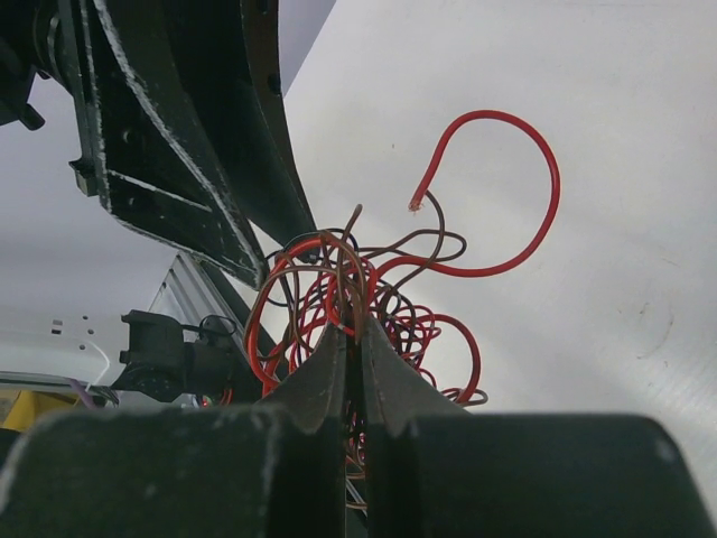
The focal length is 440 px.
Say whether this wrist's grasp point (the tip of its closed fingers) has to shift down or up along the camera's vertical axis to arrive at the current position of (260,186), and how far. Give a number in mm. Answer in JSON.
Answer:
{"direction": "up", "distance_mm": 58}

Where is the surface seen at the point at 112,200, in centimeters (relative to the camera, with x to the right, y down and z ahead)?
(-10.4, -3.2, 18.3)

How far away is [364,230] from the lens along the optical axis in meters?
0.480

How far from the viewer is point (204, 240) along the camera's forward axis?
18.2 centimetres

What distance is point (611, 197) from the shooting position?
0.315 meters

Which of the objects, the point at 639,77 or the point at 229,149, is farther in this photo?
the point at 639,77

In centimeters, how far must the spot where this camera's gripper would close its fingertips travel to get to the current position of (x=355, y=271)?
1.9

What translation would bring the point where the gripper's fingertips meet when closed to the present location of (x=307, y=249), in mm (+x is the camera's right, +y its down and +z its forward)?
(-19, -28, 25)

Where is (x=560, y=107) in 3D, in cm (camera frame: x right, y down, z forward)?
(16.8, -14.0, 36.2)

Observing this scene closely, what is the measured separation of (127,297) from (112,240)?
0.112 metres

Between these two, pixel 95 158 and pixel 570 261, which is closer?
pixel 95 158

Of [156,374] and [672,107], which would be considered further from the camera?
[156,374]

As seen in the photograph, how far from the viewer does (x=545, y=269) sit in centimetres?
33.4

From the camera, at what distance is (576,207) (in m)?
0.330

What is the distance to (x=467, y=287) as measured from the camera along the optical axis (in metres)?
0.374

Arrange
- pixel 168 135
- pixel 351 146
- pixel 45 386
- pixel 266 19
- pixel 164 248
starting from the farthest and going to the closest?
1. pixel 164 248
2. pixel 351 146
3. pixel 45 386
4. pixel 266 19
5. pixel 168 135

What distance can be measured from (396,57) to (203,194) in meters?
0.438

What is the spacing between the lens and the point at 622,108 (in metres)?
0.327

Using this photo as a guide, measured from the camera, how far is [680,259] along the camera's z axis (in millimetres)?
277

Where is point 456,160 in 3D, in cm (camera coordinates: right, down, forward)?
(9.3, -11.0, 42.1)

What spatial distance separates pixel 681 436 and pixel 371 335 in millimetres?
238

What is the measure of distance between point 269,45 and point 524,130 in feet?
0.872

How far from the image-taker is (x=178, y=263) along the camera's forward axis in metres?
0.776

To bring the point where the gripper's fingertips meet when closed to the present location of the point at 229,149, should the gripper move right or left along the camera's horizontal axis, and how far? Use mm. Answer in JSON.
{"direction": "left", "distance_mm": 58}

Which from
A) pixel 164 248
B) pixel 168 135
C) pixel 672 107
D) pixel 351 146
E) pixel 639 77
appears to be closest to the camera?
pixel 168 135

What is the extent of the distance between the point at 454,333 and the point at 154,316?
0.337 metres

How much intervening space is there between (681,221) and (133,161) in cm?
32.0
